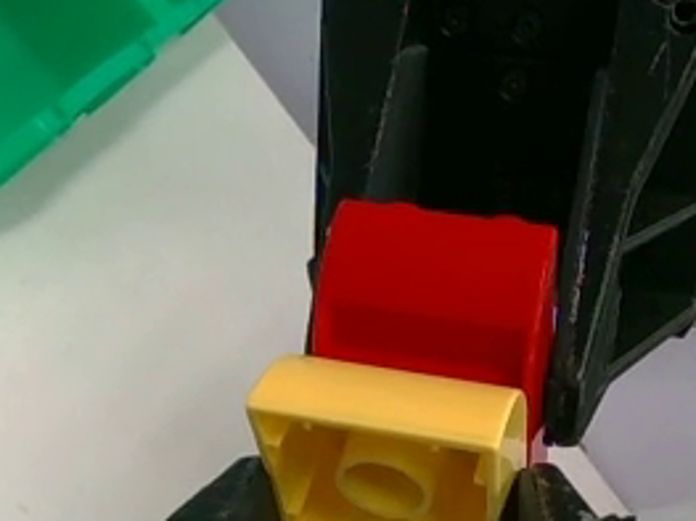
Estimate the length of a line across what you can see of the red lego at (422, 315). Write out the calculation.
Actual span ≈ 3.1 cm
Endpoints: (316, 302), (550, 332)
Apparent span = √((550 - 316)² + (332 - 302)²) = 236 px
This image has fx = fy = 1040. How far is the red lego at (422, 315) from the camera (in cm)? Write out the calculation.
Depth = focal length · actual span / apparent span = 1040 · 3.1 / 236 = 13.7 cm
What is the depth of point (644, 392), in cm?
86.0
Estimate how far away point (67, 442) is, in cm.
47.9
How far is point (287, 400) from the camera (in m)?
0.13
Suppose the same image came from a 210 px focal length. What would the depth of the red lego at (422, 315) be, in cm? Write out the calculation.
Depth = focal length · actual span / apparent span = 210 · 3.1 / 236 = 2.8 cm
